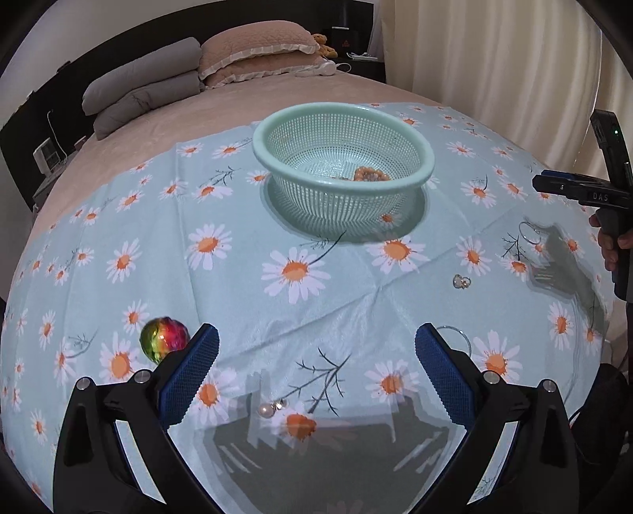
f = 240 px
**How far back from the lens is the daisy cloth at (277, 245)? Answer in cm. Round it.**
24

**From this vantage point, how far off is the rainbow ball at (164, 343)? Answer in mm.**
162

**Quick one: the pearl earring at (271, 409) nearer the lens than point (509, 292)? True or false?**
true

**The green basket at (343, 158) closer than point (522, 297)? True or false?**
false

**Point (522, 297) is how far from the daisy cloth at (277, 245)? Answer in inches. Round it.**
11

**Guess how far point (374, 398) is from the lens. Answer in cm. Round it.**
16

